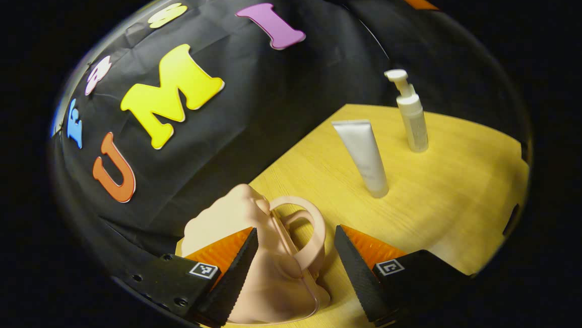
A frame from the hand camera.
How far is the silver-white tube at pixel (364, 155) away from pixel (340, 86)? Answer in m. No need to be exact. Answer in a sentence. A straight line from the silver-white tube at pixel (364, 155) to pixel (340, 86) would be 0.56 m long.
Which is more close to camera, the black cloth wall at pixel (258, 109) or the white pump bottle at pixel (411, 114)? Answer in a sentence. Looking at the black cloth wall at pixel (258, 109) and the white pump bottle at pixel (411, 114), the camera sits closer to the white pump bottle.
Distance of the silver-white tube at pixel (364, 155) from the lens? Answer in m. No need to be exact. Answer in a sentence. The photo places the silver-white tube at pixel (364, 155) at a depth of 0.18 m.
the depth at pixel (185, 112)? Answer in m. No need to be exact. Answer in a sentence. Pixel (185, 112) lies at roughly 0.46 m from the camera.
